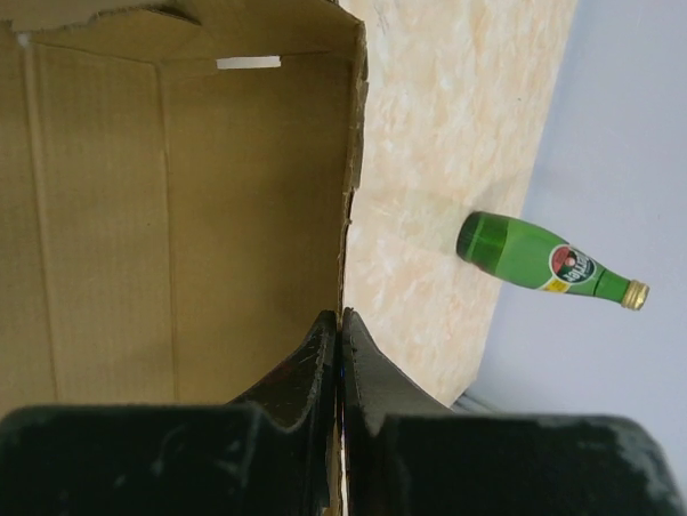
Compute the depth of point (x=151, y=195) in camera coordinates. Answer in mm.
207 millimetres
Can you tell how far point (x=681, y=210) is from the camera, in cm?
52.8 centimetres
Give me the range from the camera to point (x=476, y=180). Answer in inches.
19.1 inches
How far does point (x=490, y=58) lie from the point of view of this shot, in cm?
41.1 centimetres
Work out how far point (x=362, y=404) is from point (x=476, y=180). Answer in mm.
447 millimetres
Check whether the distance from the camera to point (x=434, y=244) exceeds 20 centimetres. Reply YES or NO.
YES
